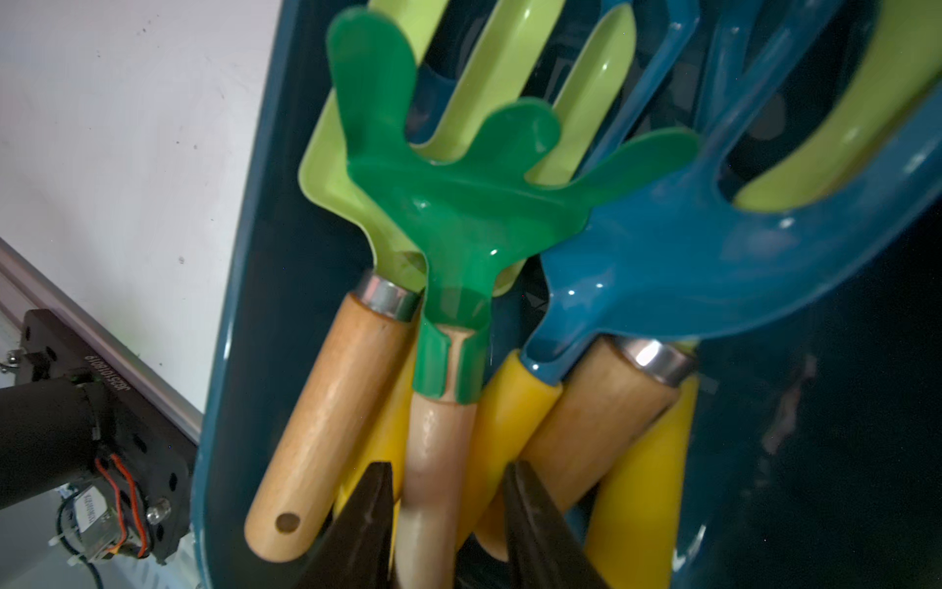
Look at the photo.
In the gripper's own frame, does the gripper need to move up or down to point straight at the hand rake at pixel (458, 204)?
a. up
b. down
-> a
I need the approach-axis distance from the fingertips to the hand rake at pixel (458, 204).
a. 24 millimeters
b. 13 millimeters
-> a
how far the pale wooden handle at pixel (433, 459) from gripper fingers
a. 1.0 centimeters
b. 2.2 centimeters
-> b
